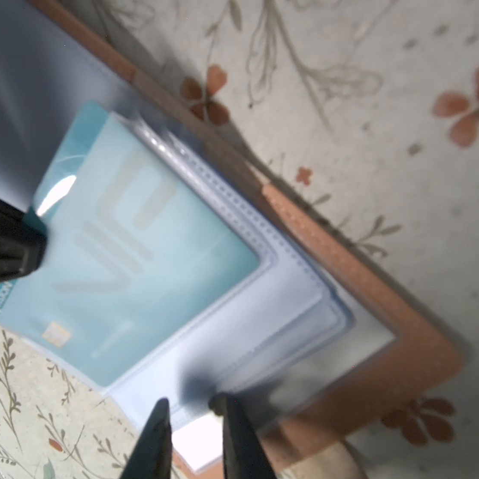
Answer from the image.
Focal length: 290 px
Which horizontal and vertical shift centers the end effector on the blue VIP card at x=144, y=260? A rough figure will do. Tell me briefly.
Shift it 16 mm to the left and 51 mm up.
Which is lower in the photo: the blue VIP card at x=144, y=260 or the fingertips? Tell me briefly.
The fingertips are lower in the photo.
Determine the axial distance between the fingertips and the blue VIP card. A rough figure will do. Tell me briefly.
About 7 mm, forward only.
